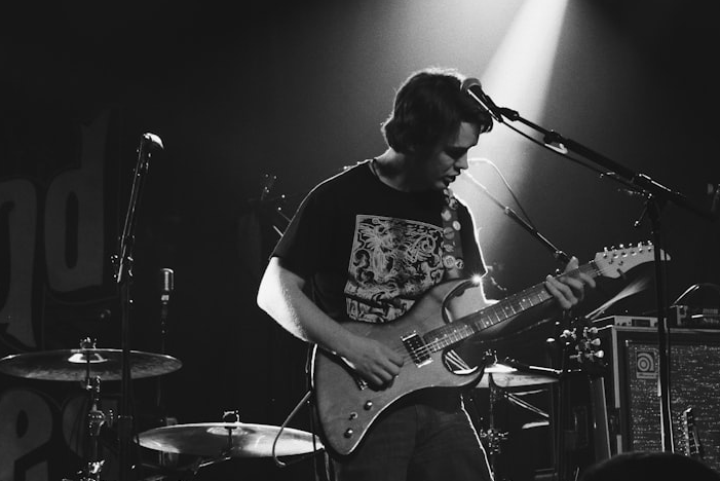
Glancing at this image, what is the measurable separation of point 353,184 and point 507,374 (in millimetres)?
2237

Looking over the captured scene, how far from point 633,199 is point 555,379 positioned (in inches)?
99.9

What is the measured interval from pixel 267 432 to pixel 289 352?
1.84 m

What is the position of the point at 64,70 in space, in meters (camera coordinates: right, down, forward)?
(-2.09, -1.20, 7.22)

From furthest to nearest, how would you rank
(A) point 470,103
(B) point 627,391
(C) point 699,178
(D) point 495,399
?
(C) point 699,178 > (D) point 495,399 > (B) point 627,391 > (A) point 470,103

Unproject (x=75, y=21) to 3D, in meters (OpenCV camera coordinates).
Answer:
(-2.03, -1.56, 7.28)

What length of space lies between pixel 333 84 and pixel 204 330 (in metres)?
2.04

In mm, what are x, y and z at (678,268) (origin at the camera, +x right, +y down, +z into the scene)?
(2154, 191, 6771)

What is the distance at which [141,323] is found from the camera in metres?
6.87

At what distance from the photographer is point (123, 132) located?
723 cm

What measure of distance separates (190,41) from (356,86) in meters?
1.25

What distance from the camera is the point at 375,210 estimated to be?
3133 mm

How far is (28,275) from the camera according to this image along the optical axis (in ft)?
23.1

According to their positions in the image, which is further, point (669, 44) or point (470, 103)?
point (669, 44)

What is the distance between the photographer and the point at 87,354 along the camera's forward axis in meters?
5.16

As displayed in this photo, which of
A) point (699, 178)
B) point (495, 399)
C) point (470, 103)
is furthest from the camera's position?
point (699, 178)

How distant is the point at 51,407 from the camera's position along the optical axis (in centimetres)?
681

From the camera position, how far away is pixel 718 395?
16.1ft

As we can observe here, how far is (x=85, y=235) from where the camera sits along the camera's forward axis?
718 centimetres

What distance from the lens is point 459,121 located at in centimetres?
319

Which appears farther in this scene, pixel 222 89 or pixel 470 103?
pixel 222 89

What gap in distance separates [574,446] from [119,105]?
4.38m
